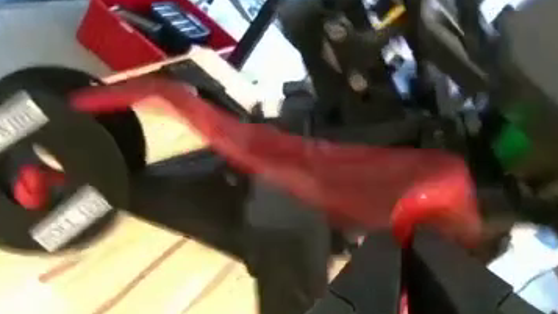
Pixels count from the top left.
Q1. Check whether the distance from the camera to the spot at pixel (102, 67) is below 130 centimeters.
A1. No

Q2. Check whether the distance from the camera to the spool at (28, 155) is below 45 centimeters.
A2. Yes

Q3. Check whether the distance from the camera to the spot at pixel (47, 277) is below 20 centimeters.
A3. No

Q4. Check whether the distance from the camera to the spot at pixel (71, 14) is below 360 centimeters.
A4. Yes

